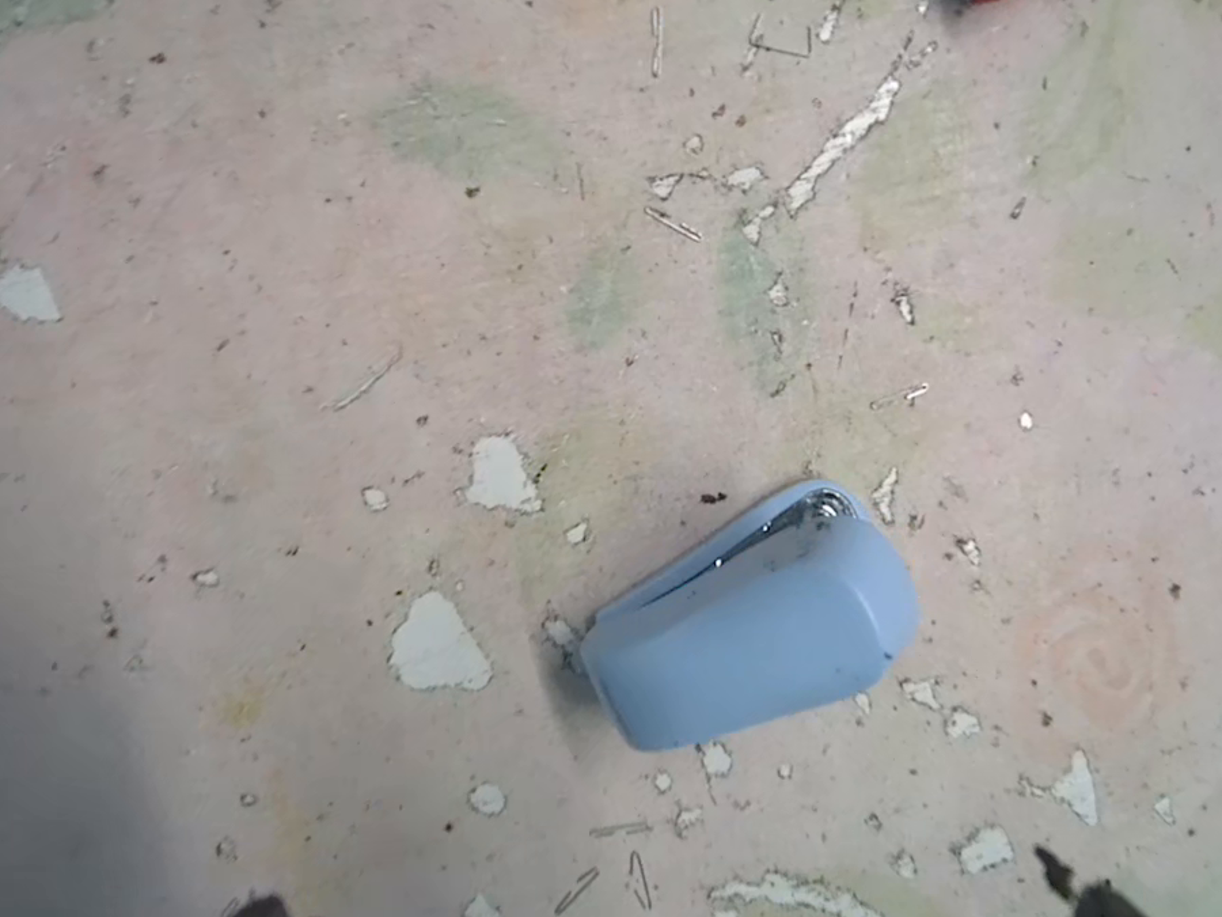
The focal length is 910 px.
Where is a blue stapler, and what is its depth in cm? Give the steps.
Pixel: (775, 617)
Edge pixels: (618, 724), (890, 544)
Span in pixels = sqrt((890 - 618)^2 + (724 - 544)^2) = 326 px
Real span: about 5.7 cm
Distance = focal length * real span / span in pixels = 910 * 5.7 / 326 = 15.9 cm
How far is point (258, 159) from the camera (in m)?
0.177
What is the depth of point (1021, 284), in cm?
19.5
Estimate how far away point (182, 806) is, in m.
0.186
